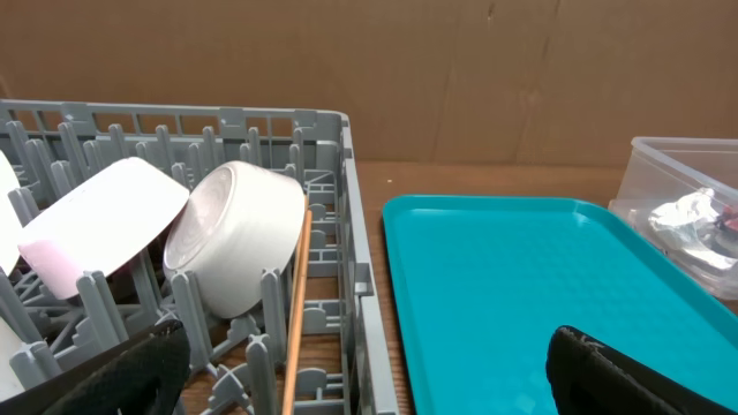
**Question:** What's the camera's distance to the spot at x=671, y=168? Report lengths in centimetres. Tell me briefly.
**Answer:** Looks like 40.7 centimetres.

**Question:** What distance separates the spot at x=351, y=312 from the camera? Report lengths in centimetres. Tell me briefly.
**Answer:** Estimated at 23.6 centimetres.

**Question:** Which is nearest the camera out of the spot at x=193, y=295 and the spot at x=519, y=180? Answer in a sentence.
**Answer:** It's the spot at x=193, y=295.

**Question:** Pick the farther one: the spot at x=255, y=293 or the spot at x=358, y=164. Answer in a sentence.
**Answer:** The spot at x=358, y=164 is the farther one.

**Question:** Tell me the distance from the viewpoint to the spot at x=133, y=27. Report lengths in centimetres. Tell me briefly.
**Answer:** 51.1 centimetres from the camera.

